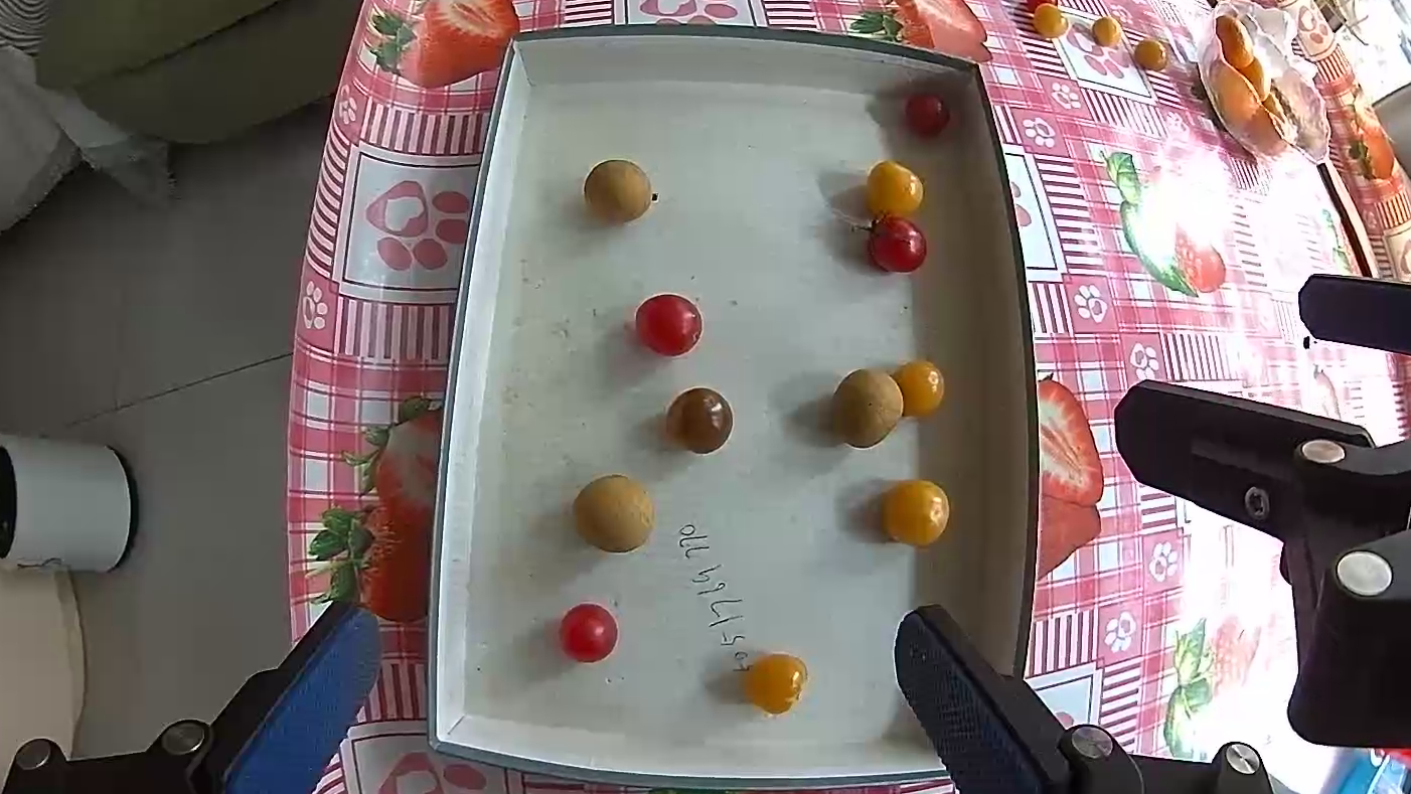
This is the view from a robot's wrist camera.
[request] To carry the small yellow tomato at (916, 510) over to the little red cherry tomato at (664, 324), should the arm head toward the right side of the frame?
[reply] no
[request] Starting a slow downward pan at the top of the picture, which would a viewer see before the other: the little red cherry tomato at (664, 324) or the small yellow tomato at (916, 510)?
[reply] the little red cherry tomato
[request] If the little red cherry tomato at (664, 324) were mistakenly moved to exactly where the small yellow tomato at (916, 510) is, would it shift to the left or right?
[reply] right
